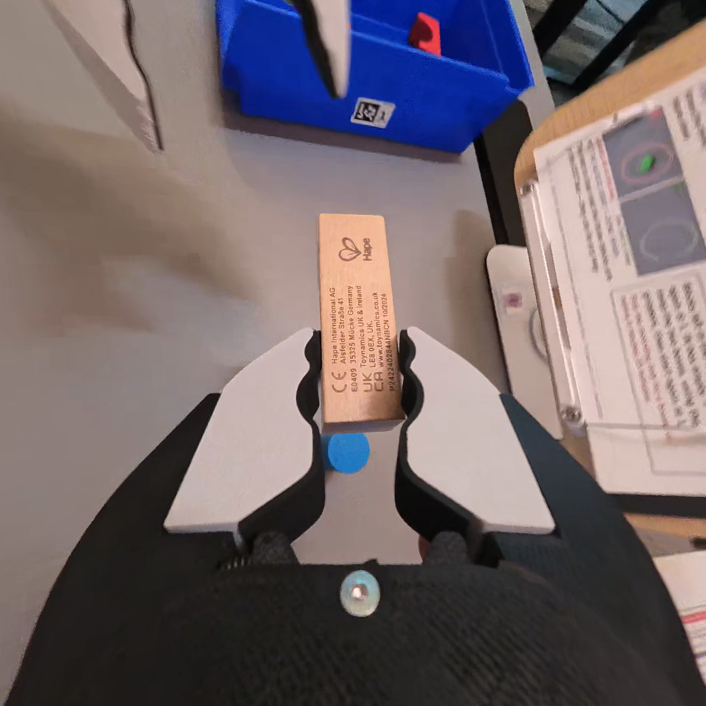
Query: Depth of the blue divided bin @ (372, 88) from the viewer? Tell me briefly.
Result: Estimated at 329 millimetres.
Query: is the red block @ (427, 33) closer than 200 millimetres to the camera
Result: no
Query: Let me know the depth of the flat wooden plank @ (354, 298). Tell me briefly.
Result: Around 137 millimetres.
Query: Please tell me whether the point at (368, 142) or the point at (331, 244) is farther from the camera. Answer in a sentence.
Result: It would be the point at (368, 142).
